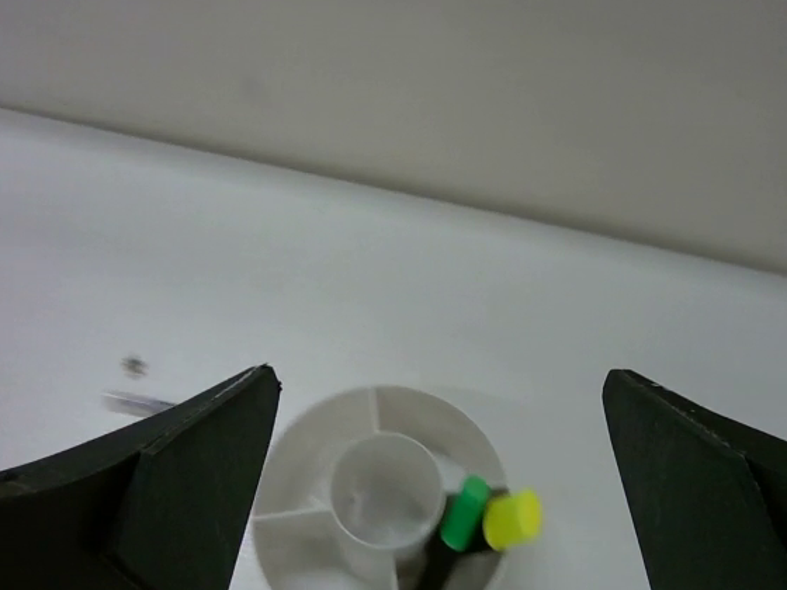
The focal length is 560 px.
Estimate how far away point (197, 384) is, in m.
0.441
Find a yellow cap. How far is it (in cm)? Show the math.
Location: (512, 521)
Edges: (505, 496), (518, 542)
Size in pixels = √((518 − 505)² + (542 − 496)²) = 48 px
Real size ≈ 2.3 cm
Depth = focal length × real size ÷ size in pixels = 560 × 2.3 ÷ 48 = 26.8 cm
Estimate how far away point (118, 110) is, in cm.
57.4
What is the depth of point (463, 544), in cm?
29.9
